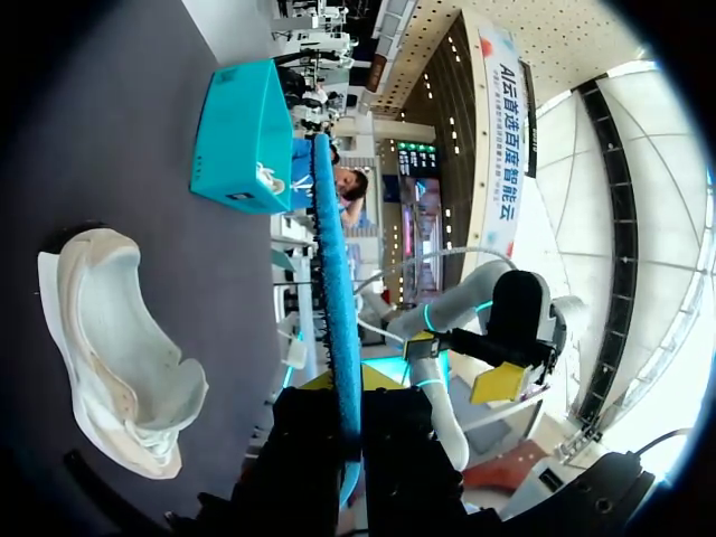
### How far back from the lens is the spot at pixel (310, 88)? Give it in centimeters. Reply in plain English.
The range from the camera to the spot at pixel (310, 88) is 419.8 centimeters.

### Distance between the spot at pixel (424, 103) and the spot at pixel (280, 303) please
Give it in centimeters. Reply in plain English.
The spot at pixel (280, 303) lies at a distance from the spot at pixel (424, 103) of about 776.9 centimeters.

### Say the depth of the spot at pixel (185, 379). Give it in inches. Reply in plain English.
From the viewpoint of this photo, the spot at pixel (185, 379) is 5.6 inches away.

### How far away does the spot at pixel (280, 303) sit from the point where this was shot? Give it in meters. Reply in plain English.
The spot at pixel (280, 303) has a depth from the camera of 3.114 meters.

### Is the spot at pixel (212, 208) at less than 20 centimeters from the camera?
No.

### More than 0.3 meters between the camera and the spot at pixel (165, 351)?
No.

